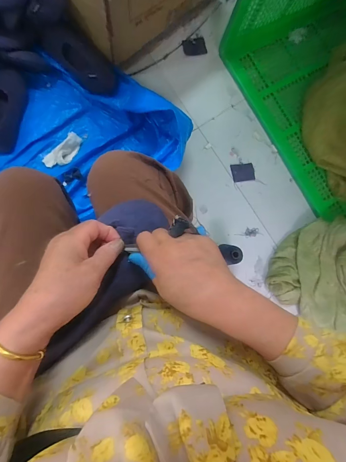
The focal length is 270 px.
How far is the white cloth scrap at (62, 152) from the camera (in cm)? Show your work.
Edge pixels: (47, 167), (79, 136)
True span ≈ 13.7 cm
Apparent span = √((79 − 47)² + (167 − 136)²) = 45 px
Distance = focal length × true span / apparent span = 270 × 13.7 / 45 = 82.2 cm
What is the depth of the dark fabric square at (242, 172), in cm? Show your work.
Edge pixels: (231, 173), (254, 170)
True span ≈ 7.9 cm
Apparent span = √((254 − 231)² + (173 − 170)²) = 23 px
Distance = focal length × true span / apparent span = 270 × 7.9 / 23 = 92.7 cm
